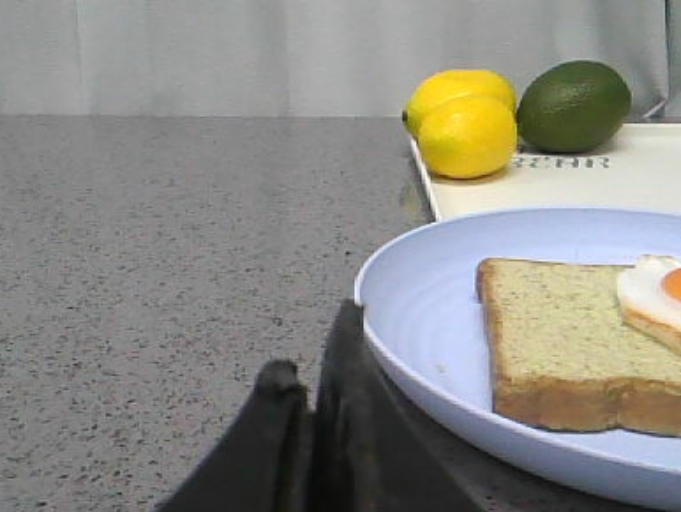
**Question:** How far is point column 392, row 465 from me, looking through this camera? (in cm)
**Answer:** 9cm.

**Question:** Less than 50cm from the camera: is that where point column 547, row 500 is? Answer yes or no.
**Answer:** Yes.

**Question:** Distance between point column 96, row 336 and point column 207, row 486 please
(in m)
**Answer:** 0.30m.

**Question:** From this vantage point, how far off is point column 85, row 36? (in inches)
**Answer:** 30in.

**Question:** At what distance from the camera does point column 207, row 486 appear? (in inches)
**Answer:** 3in.

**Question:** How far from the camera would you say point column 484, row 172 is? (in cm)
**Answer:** 58cm.

